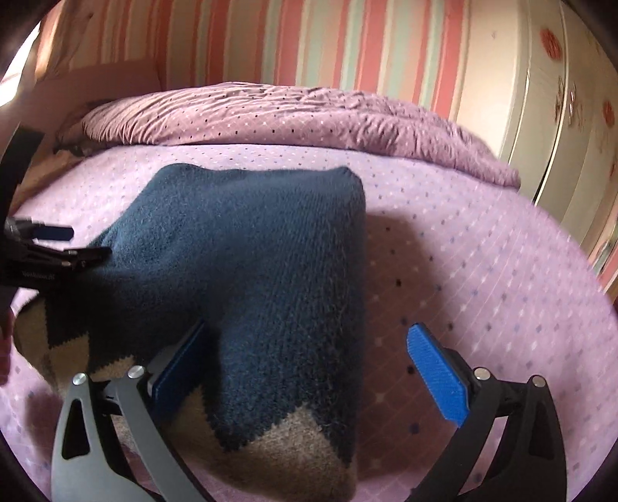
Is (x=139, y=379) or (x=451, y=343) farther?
(x=451, y=343)

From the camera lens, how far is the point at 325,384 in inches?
3.29

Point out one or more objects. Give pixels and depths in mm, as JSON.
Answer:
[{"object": "sweater", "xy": [251, 251], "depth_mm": 136}]

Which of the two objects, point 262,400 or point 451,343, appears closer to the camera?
point 262,400

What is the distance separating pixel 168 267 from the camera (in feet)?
0.420

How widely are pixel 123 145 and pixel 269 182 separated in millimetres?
926

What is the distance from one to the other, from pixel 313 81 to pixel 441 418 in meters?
1.649

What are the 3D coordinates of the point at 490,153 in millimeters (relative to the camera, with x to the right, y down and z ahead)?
(766, -424, 726)

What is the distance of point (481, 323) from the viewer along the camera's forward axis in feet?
0.652

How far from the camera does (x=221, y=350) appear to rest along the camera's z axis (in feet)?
0.312

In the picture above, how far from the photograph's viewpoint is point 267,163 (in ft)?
1.553

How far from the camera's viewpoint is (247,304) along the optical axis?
4.33 inches

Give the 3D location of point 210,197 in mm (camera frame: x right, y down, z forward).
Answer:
(-83, -48, 184)

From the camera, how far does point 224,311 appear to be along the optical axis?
10.9 cm

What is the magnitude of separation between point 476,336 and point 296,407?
0.681 ft

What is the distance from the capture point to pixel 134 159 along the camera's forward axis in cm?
51.5

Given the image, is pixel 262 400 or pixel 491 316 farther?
pixel 491 316

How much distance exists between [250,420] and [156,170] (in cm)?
56.2
